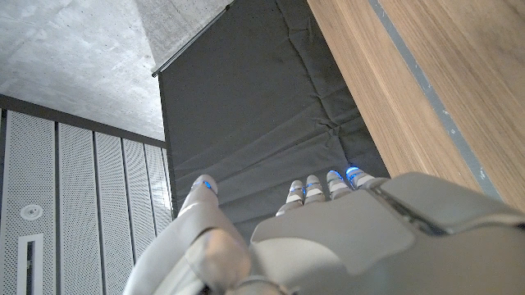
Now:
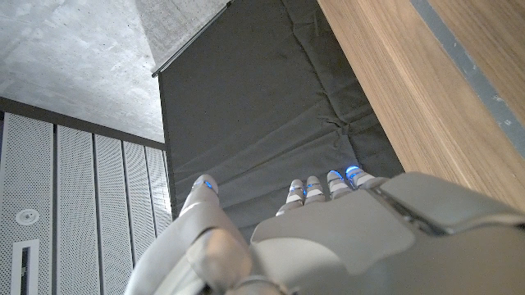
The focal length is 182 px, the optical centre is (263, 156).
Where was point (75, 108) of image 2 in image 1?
[75, 106]
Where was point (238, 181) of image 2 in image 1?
[236, 178]
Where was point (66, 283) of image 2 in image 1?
[70, 276]
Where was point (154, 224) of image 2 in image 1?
[154, 220]
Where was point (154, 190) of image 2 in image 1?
[154, 187]
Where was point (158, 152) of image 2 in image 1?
[157, 150]
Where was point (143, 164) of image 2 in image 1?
[143, 161]
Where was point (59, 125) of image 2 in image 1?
[60, 123]
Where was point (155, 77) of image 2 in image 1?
[155, 76]
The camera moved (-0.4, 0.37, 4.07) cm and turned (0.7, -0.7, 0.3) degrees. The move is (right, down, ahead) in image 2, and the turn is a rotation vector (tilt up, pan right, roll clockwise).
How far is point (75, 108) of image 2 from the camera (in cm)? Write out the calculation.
In image 1: (75, 106)
Lens distortion: small
With the camera's turn undone = (75, 106) rotated by (-0.7, 0.7, -0.3) degrees = (80, 110)
Shift in x = 80 − 75 = 5 px, too small to triangulate
Depth by eye ≈ 120.8 cm
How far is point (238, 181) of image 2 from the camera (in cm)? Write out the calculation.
In image 1: (236, 178)
Lens distortion: small
With the camera's turn undone = (236, 178) rotated by (-0.7, 0.7, -0.3) degrees = (238, 180)
Shift in y = 180 − 181 = -1 px, too small to triangulate
Depth by eye ≈ 71.3 cm
